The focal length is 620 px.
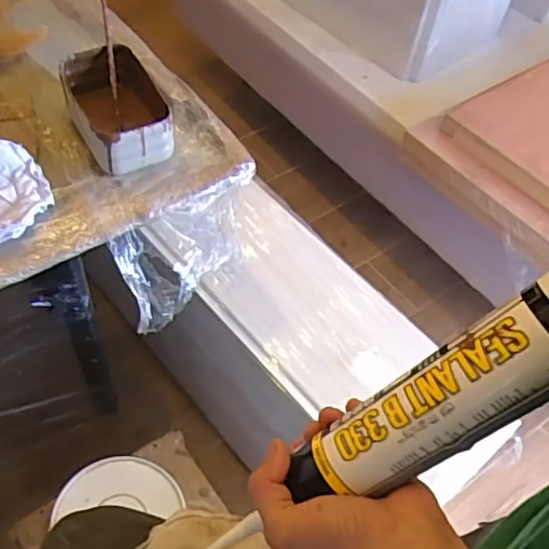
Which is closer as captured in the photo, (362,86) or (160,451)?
(160,451)

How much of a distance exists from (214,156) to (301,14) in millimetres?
982

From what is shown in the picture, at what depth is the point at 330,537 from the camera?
0.33 m

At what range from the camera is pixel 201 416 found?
1.35 m

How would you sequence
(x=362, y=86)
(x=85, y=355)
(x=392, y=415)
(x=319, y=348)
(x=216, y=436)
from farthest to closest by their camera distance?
1. (x=362, y=86)
2. (x=216, y=436)
3. (x=85, y=355)
4. (x=319, y=348)
5. (x=392, y=415)

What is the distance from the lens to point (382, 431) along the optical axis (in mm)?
346

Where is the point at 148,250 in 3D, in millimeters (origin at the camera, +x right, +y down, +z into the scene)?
(-158, -29, 775)

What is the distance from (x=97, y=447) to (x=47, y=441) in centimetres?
10.5

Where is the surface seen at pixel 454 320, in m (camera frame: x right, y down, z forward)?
(0.456, 0.120, 1.610)

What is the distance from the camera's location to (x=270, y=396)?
3.586ft

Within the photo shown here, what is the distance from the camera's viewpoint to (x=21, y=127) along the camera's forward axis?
86.2 centimetres

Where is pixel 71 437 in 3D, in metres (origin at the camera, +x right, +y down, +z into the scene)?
(-0.432, 0.347, 1.283)

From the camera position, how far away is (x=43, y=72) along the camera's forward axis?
36.60 inches

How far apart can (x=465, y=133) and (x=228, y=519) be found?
1.04 metres

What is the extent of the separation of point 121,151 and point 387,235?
3.478 feet

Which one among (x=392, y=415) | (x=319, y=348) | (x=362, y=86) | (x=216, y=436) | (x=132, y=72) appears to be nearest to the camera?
(x=392, y=415)

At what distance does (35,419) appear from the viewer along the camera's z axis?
1268 mm

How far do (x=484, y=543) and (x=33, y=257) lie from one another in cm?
56.0

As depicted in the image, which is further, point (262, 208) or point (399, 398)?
point (262, 208)

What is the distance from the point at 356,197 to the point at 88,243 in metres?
1.20

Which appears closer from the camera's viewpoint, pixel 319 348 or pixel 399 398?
pixel 399 398

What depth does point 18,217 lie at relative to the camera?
2.412ft

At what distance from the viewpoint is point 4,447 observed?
124.2cm
